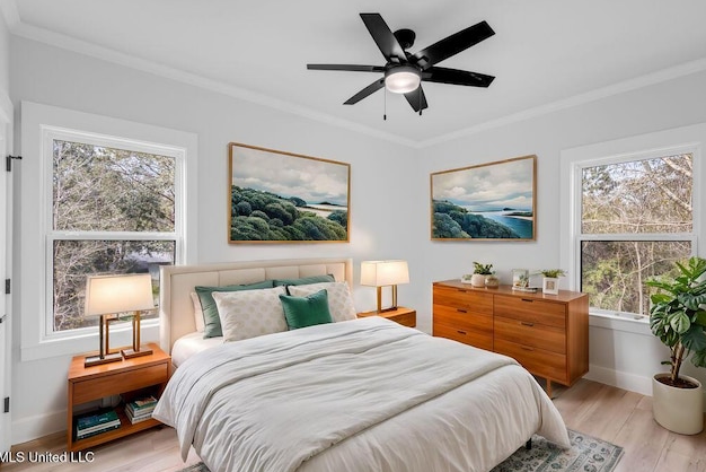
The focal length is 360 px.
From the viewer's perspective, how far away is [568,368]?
2.95 metres

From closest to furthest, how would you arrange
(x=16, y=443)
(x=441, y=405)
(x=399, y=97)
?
(x=441, y=405)
(x=16, y=443)
(x=399, y=97)

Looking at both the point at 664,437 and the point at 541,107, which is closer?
the point at 664,437

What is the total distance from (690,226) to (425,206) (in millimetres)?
2585

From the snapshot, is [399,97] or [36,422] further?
[399,97]

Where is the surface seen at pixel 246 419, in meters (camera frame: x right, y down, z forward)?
(-0.45, 0.78, 1.54)

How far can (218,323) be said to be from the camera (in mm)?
2711

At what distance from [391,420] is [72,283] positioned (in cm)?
247

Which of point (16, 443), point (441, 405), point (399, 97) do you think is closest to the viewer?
point (441, 405)

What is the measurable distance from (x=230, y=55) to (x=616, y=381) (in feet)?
13.7

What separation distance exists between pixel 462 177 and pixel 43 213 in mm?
3934

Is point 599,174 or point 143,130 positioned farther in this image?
point 599,174

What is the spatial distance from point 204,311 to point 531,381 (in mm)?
2296

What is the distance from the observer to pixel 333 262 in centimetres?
381

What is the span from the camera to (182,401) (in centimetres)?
200

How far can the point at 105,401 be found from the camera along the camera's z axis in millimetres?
2610

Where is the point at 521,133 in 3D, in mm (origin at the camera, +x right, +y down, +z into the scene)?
(1776, -1074, 3823)

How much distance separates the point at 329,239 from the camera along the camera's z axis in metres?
3.92

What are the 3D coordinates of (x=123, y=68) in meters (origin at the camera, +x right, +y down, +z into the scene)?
(-1.70, -1.24, 2.71)

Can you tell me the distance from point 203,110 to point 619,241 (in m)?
3.86

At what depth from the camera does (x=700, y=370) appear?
2789 mm

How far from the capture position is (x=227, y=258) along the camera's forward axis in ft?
10.6

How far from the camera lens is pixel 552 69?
2.84 m
